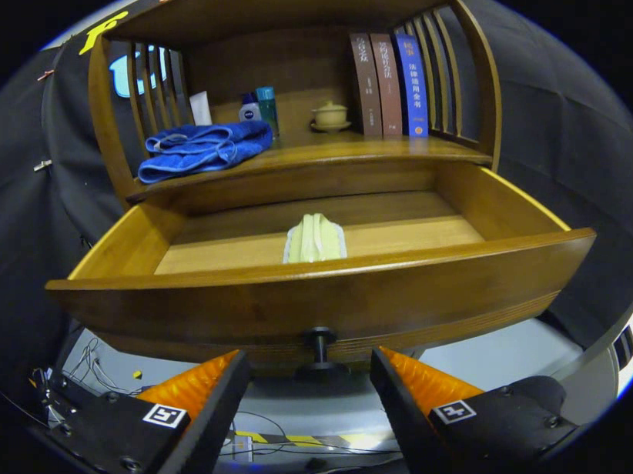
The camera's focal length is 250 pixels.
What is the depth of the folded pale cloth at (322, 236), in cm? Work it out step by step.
Actual span ≈ 7.0 cm
Edge pixels: (286, 239), (344, 235)
Span in pixels = sqrt((344 - 286)^2 + (239 - 235)^2) = 58 px
Depth = focal length * actual span / span in pixels = 250 * 7.0 / 58 = 30.2 cm
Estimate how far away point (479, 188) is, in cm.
27.7
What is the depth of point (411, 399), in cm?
8.0
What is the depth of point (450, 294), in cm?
13.3
